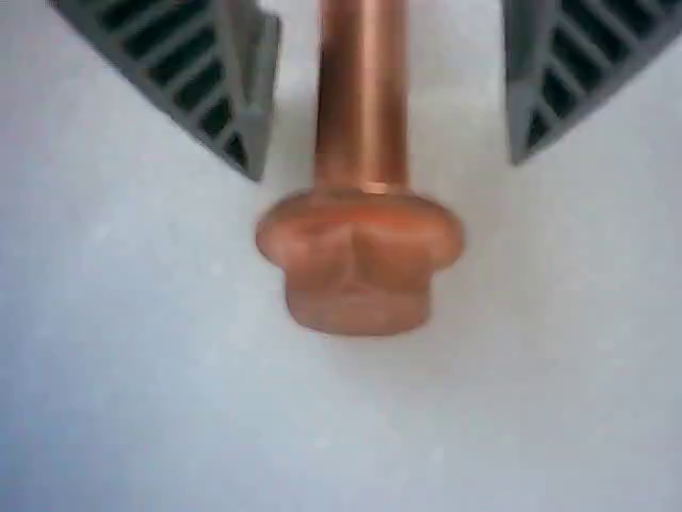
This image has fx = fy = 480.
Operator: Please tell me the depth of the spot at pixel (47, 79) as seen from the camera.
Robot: around 14.0 cm
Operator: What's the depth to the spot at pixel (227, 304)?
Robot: around 15.3 cm
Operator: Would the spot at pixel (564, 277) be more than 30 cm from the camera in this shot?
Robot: nope
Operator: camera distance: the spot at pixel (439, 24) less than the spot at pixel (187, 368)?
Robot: yep
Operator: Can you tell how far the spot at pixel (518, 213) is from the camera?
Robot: around 14.5 cm
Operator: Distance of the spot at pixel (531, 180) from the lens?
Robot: around 14.3 cm
